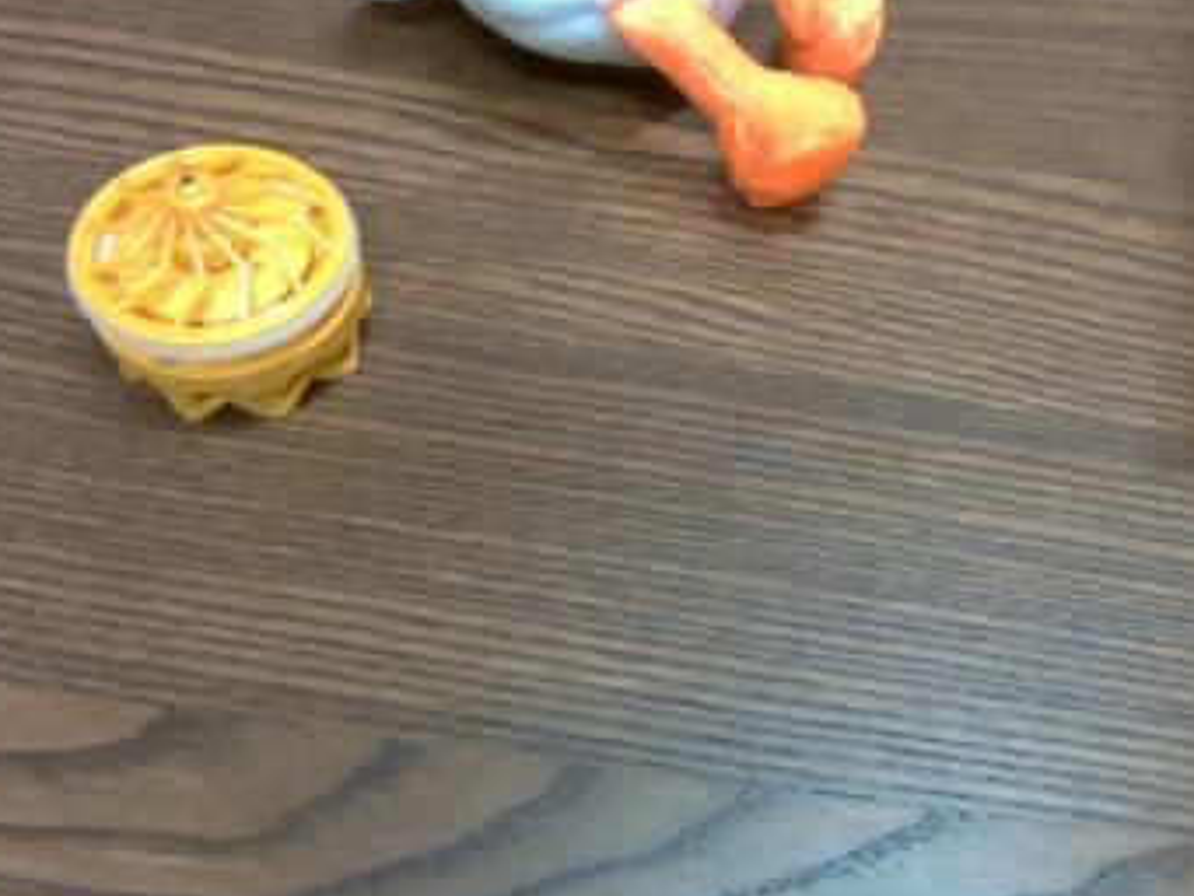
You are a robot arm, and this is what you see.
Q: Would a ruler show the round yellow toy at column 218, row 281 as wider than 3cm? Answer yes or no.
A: yes
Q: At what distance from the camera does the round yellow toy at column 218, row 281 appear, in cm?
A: 20.2cm
